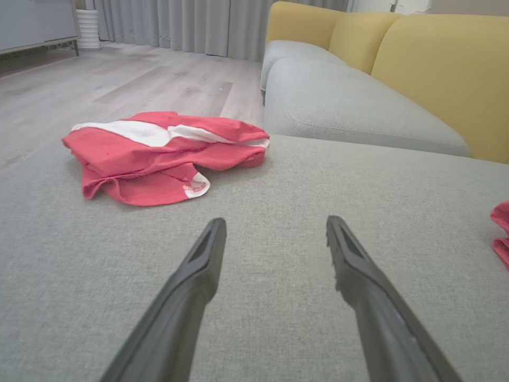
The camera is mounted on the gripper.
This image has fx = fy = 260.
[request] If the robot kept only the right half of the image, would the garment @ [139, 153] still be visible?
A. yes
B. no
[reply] B
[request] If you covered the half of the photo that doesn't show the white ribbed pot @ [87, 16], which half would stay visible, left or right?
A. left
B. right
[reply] A
